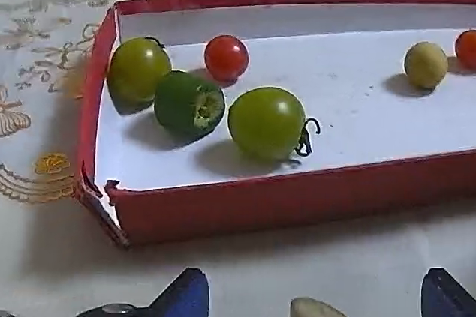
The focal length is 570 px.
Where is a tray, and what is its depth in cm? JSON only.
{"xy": [344, 88], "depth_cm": 32.6}
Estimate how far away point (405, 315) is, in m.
0.191
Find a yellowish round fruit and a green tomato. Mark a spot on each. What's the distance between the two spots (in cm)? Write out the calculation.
Yellowish round fruit: pixel (427, 58), depth ≈ 32.0 cm
Green tomato: pixel (140, 61), depth ≈ 28.1 cm
Gap in the image plane ≈ 15.6 cm
Depth gap = 32.0 - 28.1 = 3.9 cm
Straight-line distance = √(gap in the image plane² + depth gap²) = √(15.6² + 3.9²) = 16.1 cm
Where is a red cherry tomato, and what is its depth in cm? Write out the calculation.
Position in the image: (227, 58)
Edges: (209, 42), (241, 74)
Apparent span = √((241 - 209)² + (74 - 42)²) = 45 px
Physical span ≈ 2.7 cm
Depth = focal length × physical span / apparent span = 570 × 2.7 / 45 = 34.2 cm
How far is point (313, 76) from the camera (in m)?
0.335
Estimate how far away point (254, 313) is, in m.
0.188
